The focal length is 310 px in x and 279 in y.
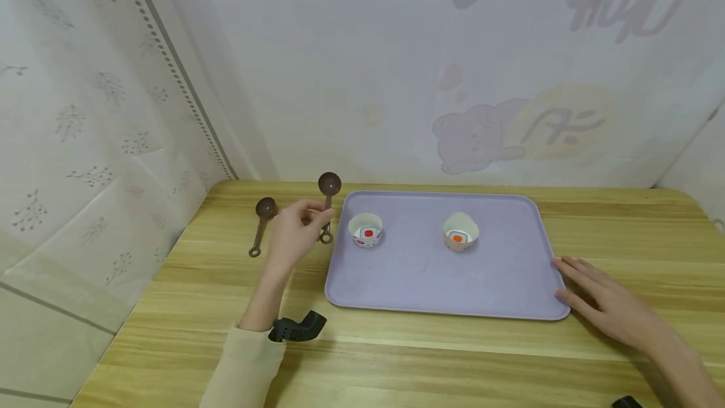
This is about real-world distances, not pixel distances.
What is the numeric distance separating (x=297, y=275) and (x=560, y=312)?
41.7cm

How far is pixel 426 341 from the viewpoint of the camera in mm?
440

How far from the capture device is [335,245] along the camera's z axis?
56.3 centimetres

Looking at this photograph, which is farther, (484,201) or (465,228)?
(484,201)

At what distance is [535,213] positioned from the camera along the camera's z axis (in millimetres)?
571

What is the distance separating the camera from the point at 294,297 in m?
0.505

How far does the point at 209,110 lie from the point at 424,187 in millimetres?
439

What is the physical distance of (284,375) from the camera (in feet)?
1.435

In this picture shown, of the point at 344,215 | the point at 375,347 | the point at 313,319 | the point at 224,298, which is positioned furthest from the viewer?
the point at 344,215

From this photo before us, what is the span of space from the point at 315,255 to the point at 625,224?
0.574 m

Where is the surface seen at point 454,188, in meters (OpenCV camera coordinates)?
(0.196, -0.037, 0.646)

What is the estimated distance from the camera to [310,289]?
509mm

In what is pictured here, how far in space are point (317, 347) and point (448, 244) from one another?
0.915 ft

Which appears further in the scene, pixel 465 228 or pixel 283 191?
pixel 283 191

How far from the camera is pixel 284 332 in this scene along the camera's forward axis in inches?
15.20

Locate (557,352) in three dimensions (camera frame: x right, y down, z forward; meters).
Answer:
(0.270, 0.228, 0.417)

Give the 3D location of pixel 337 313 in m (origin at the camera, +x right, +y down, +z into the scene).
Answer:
(-0.038, 0.187, 0.479)

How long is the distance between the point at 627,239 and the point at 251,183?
0.746m

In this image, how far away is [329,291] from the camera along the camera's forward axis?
0.505 metres

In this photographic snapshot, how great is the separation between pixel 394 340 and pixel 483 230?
0.270m

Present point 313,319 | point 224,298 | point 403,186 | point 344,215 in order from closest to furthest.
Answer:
1. point 313,319
2. point 224,298
3. point 344,215
4. point 403,186

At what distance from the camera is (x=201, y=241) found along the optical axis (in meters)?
0.594
